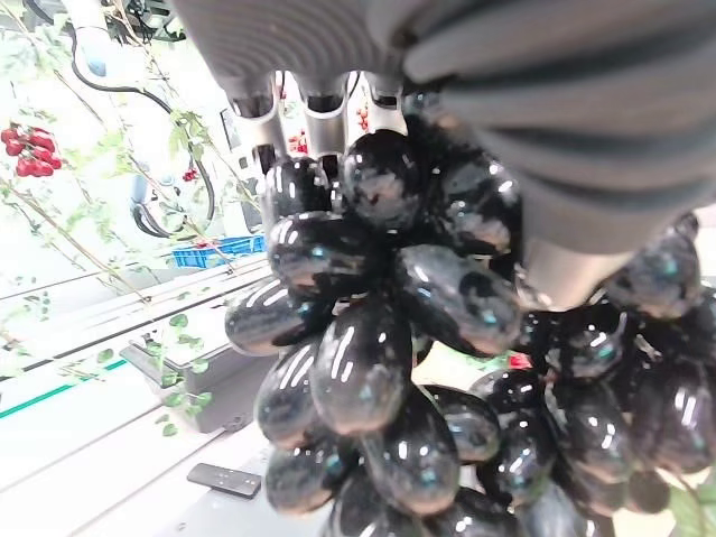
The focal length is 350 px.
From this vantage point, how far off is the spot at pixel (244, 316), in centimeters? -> 7.4
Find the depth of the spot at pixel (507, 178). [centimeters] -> 6.7
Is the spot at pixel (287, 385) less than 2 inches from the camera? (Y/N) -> N
